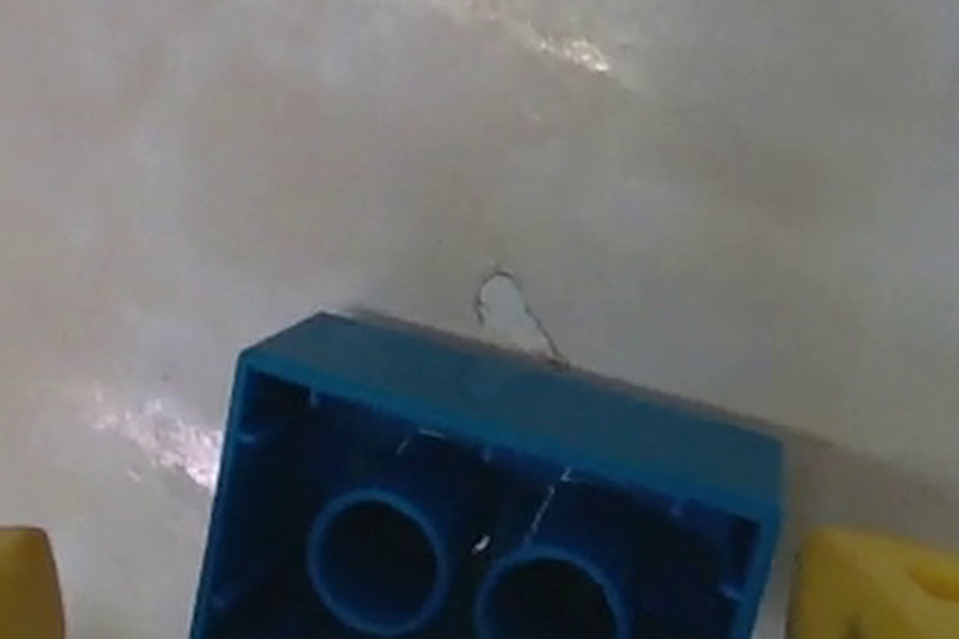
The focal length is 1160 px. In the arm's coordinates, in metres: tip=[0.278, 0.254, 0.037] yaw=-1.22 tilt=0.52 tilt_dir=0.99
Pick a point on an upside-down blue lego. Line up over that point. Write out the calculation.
Upside-down blue lego: pixel (494, 564)
Spot straight below the gripper: (453, 553)
Gap right in the picture ≈ 0.003 m
Gap up in the picture ≈ -0.001 m
Picture right, in the arm's axes = (cos(yaw), sin(yaw)) = (cos(-1.22), sin(-1.22)) = (0.344, -0.939)
Picture up, in the arm's axes = (-sin(yaw), cos(yaw)) = (0.939, 0.344)
Move = gap right × picture right + gap up × picture up = 0.003 × (0.344, -0.939) + (-0.001) × (0.939, 0.344) = (0.000, -0.003) m
Target = tip + move = (0.278, 0.254) + (0.000, -0.003) = (0.278, 0.251) m
Length of the move = √(0.000² + (-0.003)²) = 0.003 m
Lined up already (within 0.02 m)? 0.003 < 0.02, so yes
